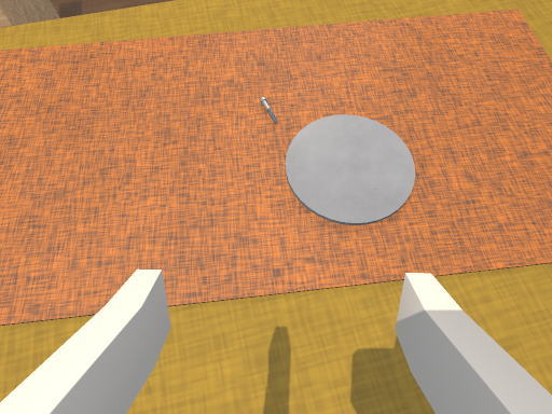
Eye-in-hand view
To line the gripper up with the bolt, it should move thirteen millimetres left and sixteen millimetres up.
The approach-axis offset between the TCP and the coaster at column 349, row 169 is one hundred eighty-seven millimetres.
The hand is nearer to either the point at column 416, row 106 or the point at column 447, row 192, and that one is the point at column 447, row 192.
The point at column 207, row 214 lies roughly one hundred seventy-six millimetres from the fingertips.
Looking down the gripper's axis, the fingertips are behind the bolt by two hundred thirty-four millimetres.
With the gripper as reference, the coaster sits to the right.
